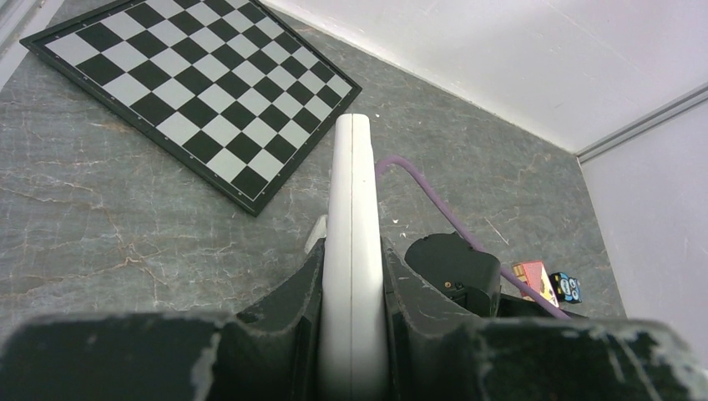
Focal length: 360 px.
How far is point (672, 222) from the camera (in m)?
0.78
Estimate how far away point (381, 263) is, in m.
0.11
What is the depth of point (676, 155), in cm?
80.7
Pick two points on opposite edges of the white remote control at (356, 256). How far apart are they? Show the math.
Actual size ≈ 1.7 cm
Edge pixels: (324, 256), (381, 256)
Size in pixels = 381 − 324 = 57 px
